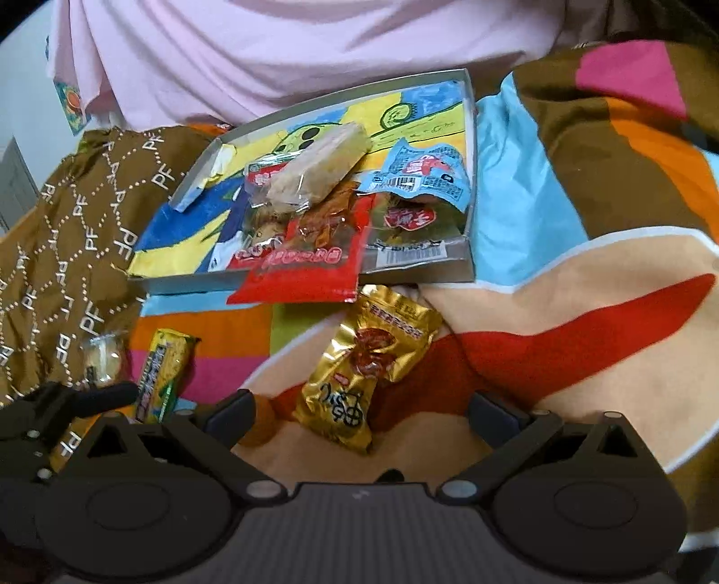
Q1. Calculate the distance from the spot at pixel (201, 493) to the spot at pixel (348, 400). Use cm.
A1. ~14.1cm

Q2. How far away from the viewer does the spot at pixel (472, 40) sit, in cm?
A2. ~28.5cm

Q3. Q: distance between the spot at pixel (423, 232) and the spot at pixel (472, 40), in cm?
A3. ~32.3cm

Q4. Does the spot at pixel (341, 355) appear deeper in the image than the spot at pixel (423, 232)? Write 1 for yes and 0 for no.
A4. 1

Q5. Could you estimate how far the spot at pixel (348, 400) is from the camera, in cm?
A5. ~18.9cm

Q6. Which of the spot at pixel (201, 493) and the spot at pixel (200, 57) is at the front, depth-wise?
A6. The spot at pixel (201, 493)

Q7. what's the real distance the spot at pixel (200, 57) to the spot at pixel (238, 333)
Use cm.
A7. ~46.0cm

